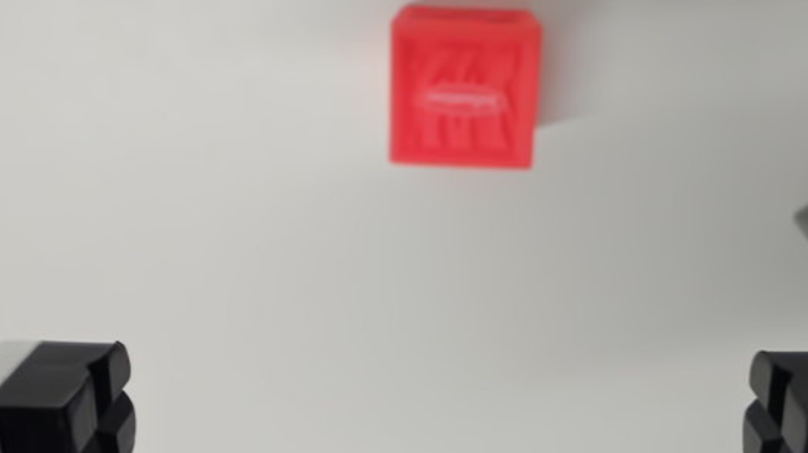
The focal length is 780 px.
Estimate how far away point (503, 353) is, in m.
0.37
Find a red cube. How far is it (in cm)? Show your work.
Pixel: (466, 63)
Opposite edges: (393, 84), (536, 90)
Size in the image = sqrt((536 - 393)**2 + (90 - 84)**2) = 143 px
True size ~ 5.2 cm
Depth = focal length * true size / size in the image = 780 * 5.2 / 143 = 28.4 cm
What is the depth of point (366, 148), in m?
0.34
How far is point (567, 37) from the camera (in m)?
0.33
